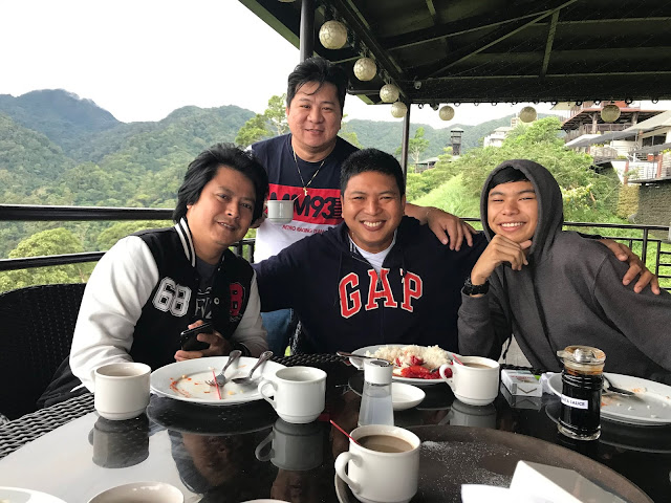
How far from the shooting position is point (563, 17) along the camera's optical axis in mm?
4730

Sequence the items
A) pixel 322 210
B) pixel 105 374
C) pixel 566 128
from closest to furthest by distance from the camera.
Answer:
pixel 105 374
pixel 322 210
pixel 566 128

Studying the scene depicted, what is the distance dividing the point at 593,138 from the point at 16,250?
25.5 m

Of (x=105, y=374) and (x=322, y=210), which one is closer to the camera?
(x=105, y=374)

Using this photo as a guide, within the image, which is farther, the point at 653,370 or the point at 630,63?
the point at 630,63

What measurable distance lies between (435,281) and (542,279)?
432 millimetres

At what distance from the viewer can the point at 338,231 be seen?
6.77 ft

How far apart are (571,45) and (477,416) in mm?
5692

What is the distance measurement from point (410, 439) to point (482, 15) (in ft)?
15.5

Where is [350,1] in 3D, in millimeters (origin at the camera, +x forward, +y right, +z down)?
(4203, 135, -2217)

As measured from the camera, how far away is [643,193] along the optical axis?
68.6 feet

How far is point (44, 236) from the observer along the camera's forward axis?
14.1 meters

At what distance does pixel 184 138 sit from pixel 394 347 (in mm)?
22689

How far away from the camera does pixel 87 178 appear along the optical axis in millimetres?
19391

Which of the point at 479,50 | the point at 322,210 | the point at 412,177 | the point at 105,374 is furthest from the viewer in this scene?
the point at 412,177

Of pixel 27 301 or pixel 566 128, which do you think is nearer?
pixel 27 301

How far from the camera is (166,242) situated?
155cm

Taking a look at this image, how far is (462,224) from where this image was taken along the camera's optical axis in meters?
2.11

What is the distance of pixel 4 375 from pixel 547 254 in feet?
5.81

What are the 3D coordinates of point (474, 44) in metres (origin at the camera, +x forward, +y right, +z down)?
(5.29, 1.55, -2.31)

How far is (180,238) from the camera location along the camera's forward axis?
1.59 m

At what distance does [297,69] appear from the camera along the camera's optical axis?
7.59 ft

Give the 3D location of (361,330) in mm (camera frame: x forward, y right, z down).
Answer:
(1930, 105, 322)
